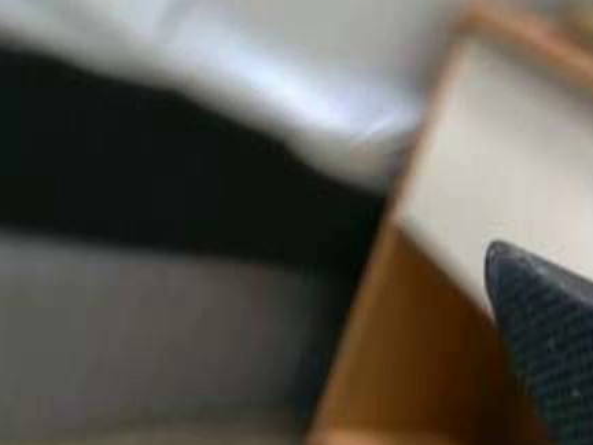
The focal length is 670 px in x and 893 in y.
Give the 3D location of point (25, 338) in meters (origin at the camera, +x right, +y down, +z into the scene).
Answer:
(-0.226, 0.073, 0.529)

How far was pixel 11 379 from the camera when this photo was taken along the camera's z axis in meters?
0.531

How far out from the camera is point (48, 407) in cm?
55.9

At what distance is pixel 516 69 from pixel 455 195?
0.085 metres

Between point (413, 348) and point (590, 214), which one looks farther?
point (413, 348)

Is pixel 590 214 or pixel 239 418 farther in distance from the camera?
pixel 239 418

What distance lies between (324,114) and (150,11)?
0.557 ft

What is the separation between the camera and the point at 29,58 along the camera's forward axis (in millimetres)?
454

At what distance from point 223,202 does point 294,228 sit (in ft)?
0.255

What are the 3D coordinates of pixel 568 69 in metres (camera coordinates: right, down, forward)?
(0.179, -0.076, 0.503)

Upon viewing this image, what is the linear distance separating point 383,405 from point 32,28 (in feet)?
1.495

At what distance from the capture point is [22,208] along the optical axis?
48.6 centimetres

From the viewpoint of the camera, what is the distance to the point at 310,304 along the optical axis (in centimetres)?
67.4

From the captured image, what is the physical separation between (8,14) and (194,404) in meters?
0.340

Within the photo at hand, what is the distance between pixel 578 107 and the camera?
0.507 meters

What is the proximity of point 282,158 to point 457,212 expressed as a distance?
0.476 feet

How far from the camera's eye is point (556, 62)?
20.08 inches

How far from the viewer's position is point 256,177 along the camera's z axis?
59.2 centimetres

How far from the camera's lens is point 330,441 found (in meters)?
0.677

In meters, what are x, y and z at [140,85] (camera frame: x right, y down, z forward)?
(-0.119, -0.079, 0.506)
